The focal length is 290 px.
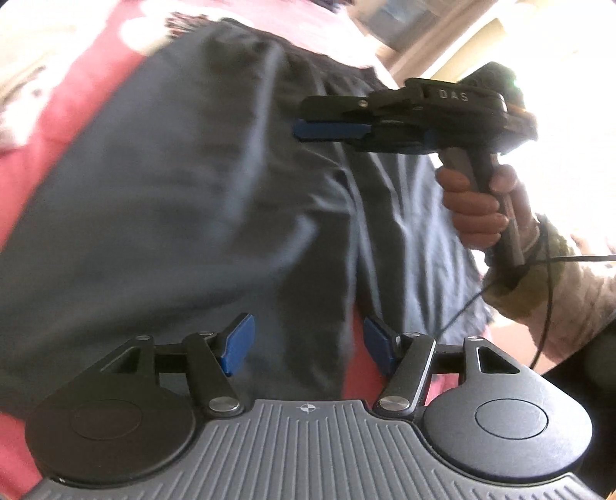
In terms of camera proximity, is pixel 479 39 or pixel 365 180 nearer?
pixel 365 180

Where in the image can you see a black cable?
(549, 300)

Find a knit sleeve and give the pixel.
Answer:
(539, 280)

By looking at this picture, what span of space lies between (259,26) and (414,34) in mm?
1394

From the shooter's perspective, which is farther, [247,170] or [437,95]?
[247,170]

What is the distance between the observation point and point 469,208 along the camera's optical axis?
0.198m

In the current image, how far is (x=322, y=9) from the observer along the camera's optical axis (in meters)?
0.569

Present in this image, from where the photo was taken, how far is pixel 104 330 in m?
0.142

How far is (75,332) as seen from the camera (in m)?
0.128

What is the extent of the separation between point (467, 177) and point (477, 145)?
0.027 meters

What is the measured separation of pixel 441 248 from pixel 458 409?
362mm

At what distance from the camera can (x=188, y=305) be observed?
0.592 ft

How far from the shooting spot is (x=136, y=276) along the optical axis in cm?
16.2

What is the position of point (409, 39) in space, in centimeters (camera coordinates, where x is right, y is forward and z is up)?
(57.7, 126.1, 124.9)

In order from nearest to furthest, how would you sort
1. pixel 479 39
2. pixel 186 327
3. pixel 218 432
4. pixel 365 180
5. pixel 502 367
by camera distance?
pixel 218 432
pixel 502 367
pixel 186 327
pixel 365 180
pixel 479 39

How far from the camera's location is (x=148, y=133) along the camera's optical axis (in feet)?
0.642

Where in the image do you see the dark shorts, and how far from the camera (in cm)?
[200, 200], 20.4 cm

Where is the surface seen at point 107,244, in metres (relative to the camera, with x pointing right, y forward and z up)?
(-0.129, 0.155, 0.007)

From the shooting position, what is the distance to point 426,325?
1.012 ft

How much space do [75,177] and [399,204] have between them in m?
0.338
